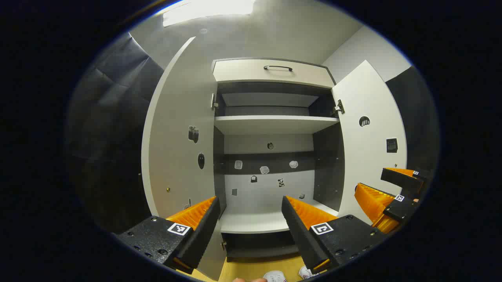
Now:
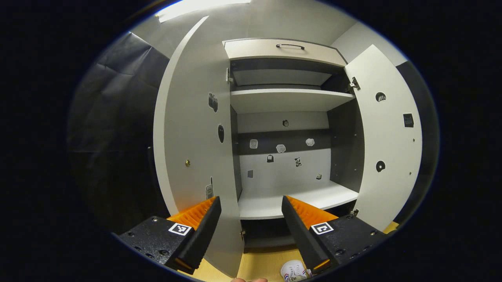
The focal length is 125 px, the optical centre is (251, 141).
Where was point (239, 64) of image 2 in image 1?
[227, 87]
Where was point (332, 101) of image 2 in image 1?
[316, 125]
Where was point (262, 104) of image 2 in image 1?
[247, 128]
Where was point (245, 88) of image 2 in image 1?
[231, 111]
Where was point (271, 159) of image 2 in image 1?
[255, 179]
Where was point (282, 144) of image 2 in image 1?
[265, 166]
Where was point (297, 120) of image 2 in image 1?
[281, 143]
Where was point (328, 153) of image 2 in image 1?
[312, 174]
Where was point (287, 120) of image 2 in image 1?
[272, 142]
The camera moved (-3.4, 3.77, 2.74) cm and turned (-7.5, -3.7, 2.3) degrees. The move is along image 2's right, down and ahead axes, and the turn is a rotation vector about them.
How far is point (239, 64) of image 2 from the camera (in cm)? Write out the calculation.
Match in image 1: (227, 87)
Lens distortion: too large to triangulate
Depth by eye ≈ 38.9 cm
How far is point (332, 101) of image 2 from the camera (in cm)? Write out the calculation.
Match in image 1: (316, 125)
Lens distortion: too large to triangulate
Depth by eye ≈ 40.5 cm
